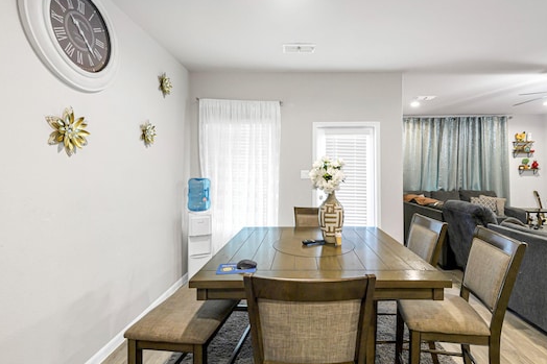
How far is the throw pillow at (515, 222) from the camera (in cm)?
341.6
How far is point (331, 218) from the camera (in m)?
2.041
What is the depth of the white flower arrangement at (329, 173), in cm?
202.0
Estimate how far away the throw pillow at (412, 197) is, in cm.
589.5
